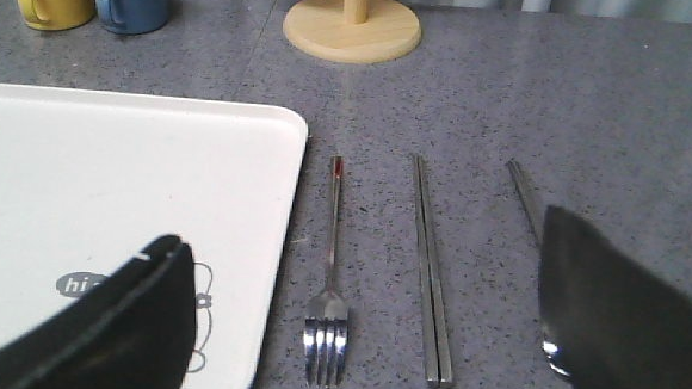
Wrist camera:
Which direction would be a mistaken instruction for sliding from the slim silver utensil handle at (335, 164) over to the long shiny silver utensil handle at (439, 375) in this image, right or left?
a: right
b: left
b
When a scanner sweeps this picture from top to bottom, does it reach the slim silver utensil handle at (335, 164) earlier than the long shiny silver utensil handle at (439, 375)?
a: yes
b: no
a
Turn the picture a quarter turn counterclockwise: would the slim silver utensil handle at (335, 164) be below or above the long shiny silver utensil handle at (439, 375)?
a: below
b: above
a
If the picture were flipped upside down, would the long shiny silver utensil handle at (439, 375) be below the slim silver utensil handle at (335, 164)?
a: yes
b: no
b
